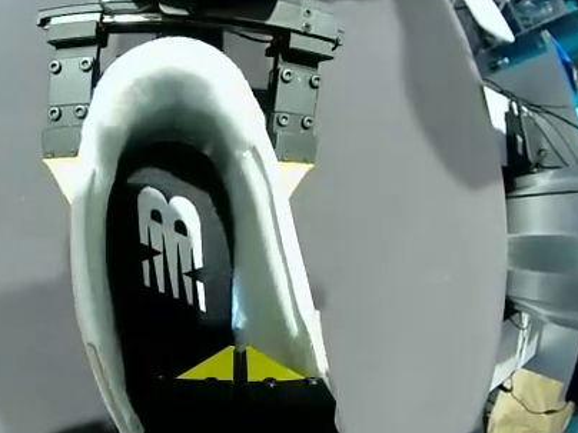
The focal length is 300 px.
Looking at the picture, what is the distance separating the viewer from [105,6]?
8.4cm

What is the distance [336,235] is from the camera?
203mm

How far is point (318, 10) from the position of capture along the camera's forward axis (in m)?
0.110

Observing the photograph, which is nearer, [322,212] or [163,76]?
[163,76]

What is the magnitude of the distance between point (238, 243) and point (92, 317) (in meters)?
0.066

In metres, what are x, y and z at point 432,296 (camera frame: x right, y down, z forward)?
(0.125, 0.065, 0.233)

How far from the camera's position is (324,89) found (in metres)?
0.207

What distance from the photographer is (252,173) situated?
0.094 m

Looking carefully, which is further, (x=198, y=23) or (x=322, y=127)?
(x=322, y=127)

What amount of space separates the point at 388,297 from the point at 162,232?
16.9cm

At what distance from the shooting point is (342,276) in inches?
8.00

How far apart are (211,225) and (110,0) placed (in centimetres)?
11.4

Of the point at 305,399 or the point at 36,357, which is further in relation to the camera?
the point at 36,357

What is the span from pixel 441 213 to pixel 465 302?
0.093 meters

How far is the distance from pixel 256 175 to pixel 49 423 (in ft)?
0.736

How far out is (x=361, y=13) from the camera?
0.228 metres

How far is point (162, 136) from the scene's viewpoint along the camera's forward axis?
11.6 centimetres

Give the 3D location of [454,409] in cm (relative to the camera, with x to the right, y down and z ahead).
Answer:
(19.1, 20.5, 24.8)

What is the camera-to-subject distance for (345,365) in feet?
0.661

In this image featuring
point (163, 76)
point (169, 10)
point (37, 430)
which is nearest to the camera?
point (163, 76)

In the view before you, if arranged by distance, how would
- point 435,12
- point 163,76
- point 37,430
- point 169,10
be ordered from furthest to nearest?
point 435,12, point 37,430, point 169,10, point 163,76

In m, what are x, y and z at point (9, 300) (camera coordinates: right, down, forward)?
(-0.177, 0.051, 0.126)

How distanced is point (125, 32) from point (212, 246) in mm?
110
